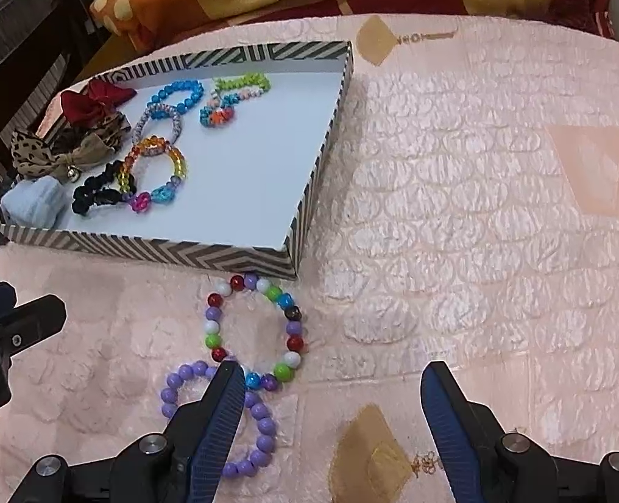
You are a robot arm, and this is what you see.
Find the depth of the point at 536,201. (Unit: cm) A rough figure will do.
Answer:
23cm
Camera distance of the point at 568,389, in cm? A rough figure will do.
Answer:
16cm
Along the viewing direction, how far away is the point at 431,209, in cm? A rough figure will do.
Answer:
24cm
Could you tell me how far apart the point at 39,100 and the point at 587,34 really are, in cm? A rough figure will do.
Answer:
83cm
